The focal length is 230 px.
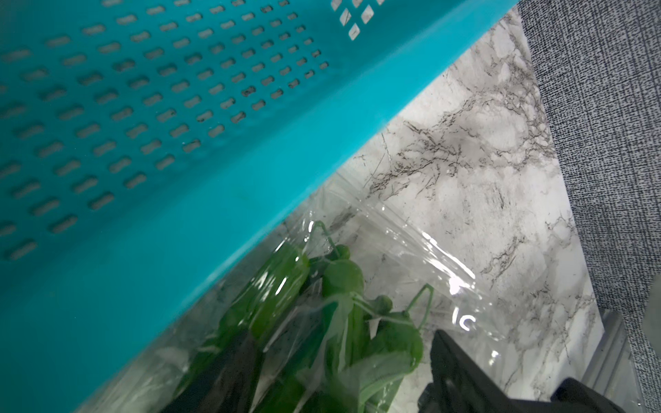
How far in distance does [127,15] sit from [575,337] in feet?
1.770

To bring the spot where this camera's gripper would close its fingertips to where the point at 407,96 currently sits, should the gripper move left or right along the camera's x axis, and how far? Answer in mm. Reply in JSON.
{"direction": "right", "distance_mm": 19}

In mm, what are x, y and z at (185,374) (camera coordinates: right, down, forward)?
(-72, 73, 109)

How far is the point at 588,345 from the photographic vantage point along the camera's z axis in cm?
33.6

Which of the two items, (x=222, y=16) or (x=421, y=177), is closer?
(x=222, y=16)

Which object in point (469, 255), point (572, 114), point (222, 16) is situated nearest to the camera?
point (222, 16)

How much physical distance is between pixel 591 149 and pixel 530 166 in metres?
0.156

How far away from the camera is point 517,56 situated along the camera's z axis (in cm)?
30.7

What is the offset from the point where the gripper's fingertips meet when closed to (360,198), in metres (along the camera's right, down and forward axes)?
(0.017, -0.058, 0.071)

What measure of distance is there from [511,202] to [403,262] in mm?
179

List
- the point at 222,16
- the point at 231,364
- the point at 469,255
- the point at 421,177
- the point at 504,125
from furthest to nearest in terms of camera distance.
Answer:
the point at 504,125 → the point at 469,255 → the point at 421,177 → the point at 222,16 → the point at 231,364

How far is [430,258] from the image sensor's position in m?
0.194

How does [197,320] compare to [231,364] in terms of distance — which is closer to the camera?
[231,364]

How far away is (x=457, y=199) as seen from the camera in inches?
8.56

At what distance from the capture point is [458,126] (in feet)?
0.755

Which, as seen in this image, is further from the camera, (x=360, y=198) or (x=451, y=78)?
(x=451, y=78)

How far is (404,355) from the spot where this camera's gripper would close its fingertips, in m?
0.031

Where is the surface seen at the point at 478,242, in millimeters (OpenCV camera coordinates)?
(140, 30, 228)

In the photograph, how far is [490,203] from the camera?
0.804ft

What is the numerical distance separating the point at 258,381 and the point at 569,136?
0.516m

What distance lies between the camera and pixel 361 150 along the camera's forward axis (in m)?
0.169

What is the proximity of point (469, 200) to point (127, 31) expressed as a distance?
268 millimetres

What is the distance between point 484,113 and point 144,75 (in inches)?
11.76

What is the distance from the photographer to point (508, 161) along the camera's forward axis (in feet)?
0.891

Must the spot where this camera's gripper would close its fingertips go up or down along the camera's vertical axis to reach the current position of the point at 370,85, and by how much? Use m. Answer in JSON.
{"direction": "up", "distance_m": 0.079}

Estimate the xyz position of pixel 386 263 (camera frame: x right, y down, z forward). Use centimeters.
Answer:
(3.7, 3.8, 17.2)

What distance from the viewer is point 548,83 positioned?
36.7 cm
